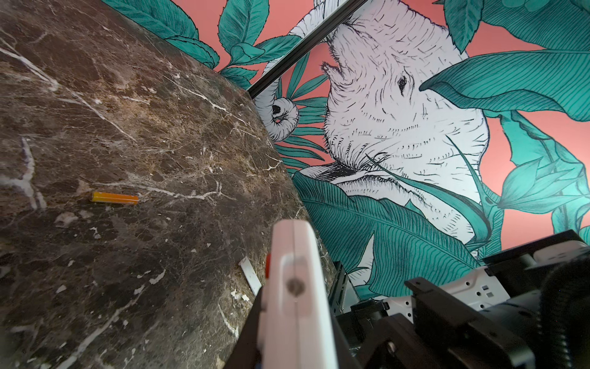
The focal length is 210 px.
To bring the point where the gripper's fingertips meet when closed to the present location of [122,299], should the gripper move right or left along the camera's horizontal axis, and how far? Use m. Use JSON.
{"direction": "left", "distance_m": 0.163}

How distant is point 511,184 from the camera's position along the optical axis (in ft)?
1.937

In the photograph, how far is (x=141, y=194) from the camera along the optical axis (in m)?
0.270

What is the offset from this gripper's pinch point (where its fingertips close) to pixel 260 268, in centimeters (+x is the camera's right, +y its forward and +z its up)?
(-5.3, 30.1, -11.1)

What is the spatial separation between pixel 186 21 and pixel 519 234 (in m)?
1.060

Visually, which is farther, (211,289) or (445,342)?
(211,289)

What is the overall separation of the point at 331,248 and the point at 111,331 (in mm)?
700

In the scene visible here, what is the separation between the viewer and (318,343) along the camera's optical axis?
5.5cm

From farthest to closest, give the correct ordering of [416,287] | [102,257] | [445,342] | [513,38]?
[513,38] → [102,257] → [416,287] → [445,342]

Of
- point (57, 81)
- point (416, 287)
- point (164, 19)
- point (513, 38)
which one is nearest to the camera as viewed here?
point (416, 287)

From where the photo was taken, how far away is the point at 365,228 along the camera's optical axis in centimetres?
74.7

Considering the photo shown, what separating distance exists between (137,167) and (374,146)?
0.678 meters

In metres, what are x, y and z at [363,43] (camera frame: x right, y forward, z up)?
(0.264, 0.728, 0.442)

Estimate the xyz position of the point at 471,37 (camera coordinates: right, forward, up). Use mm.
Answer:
(540, 610, 388)

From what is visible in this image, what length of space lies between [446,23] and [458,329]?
2.738ft

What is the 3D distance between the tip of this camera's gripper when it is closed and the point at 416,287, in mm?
101

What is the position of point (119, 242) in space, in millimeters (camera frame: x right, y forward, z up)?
(-184, 225, -65)

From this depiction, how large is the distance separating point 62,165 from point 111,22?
301mm

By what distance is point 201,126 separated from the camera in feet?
1.480

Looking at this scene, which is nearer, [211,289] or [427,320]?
[427,320]

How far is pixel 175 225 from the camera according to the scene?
0.949 ft

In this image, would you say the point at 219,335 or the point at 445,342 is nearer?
the point at 445,342

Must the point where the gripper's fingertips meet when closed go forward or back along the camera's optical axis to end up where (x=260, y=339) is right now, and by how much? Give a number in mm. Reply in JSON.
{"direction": "back", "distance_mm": 31}

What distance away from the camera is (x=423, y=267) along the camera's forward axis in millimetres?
689

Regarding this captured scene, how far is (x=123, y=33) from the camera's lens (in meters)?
0.380

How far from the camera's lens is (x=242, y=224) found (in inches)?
16.24

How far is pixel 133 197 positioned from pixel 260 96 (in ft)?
2.392
